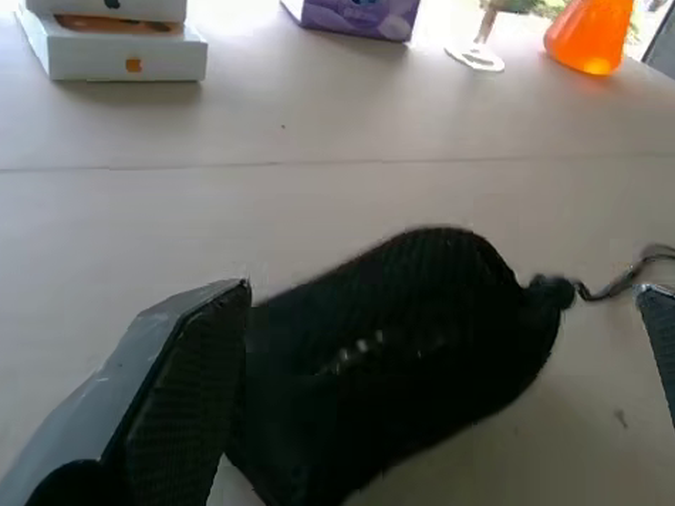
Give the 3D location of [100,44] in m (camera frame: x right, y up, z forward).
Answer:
(-0.139, 0.123, 0.342)

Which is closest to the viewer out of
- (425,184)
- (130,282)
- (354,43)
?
(130,282)

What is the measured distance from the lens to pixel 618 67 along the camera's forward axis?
709 mm

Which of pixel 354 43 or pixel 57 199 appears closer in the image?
pixel 57 199

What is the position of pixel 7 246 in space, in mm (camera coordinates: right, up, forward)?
(-131, 2, 231)

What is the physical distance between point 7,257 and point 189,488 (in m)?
0.189

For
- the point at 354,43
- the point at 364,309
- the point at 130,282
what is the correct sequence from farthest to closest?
the point at 354,43 → the point at 130,282 → the point at 364,309

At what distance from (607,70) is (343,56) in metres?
0.355

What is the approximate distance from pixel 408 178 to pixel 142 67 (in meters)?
0.180

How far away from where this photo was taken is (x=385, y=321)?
0.576ft

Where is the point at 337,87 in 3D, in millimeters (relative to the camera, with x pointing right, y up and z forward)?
(1, 128, 436)

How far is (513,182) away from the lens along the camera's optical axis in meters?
0.378

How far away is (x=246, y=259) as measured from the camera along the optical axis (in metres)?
0.256

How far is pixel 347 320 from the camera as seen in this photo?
6.91 inches

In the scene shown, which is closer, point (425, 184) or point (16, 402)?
point (16, 402)

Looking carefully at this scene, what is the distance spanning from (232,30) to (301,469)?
0.416 metres

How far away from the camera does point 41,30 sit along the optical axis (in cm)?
33.6

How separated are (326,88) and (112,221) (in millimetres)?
223

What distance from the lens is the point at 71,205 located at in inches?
10.26

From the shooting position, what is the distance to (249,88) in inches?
15.80

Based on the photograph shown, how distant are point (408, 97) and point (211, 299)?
398mm

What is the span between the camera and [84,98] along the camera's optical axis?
33.8 centimetres

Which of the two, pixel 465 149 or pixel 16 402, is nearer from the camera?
pixel 16 402
